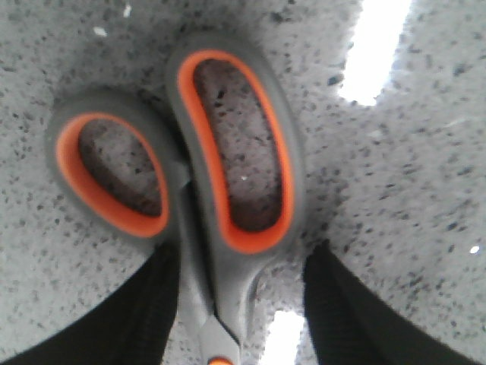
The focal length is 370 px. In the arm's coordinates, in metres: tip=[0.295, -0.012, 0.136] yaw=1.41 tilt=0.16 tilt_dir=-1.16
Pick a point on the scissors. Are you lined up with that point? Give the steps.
Scissors: pixel (228, 191)
Where the gripper would land: (244, 261)
Error right in the picture ≈ -0.007 m
Error up in the picture ≈ 0.019 m
Picture right, in the arm's axes = (cos(yaw), sin(yaw)) = (cos(1.41), sin(1.41)) = (0.160, 0.987)
Picture up, in the arm's axes = (-sin(yaw), cos(yaw)) = (-0.987, 0.160)
Move = error right × picture right + error up × picture up = -0.007 × (0.160, 0.987) + 0.019 × (-0.987, 0.160) = (-0.020, -0.004) m
New position = tip + move = (0.295, -0.012) + (-0.020, -0.004) = (0.275, -0.016) m
Distance to move = √((-0.020)² + (-0.004)²) = 0.02040 m
Lined up (within 0.02 m)? 0.02040 ≥ 0.02, so no
